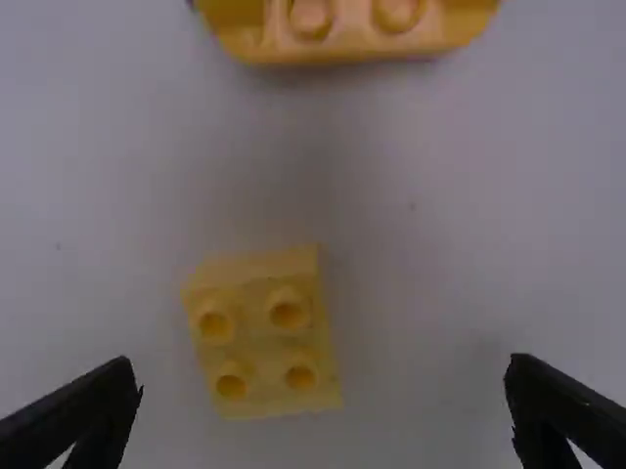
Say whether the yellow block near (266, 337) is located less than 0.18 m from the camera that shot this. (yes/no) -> Yes
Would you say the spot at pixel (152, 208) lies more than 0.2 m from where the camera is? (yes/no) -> No
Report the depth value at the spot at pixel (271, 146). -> About 0.094 m.
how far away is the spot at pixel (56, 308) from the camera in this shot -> Looks like 0.108 m.
